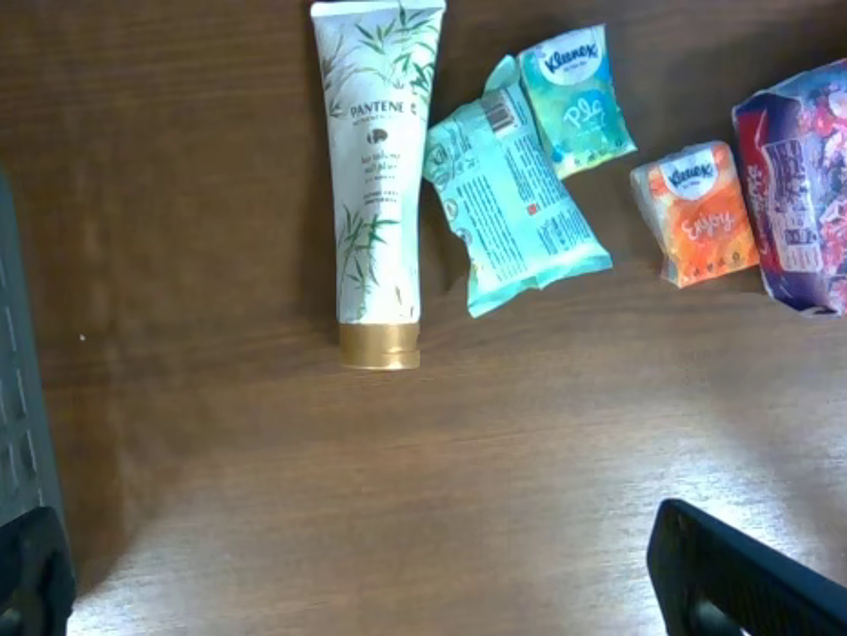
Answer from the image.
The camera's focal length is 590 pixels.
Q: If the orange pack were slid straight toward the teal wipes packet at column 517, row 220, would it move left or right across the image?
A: Left.
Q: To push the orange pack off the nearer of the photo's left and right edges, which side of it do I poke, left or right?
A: Left.
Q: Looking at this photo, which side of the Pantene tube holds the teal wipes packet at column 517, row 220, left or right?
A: Right.
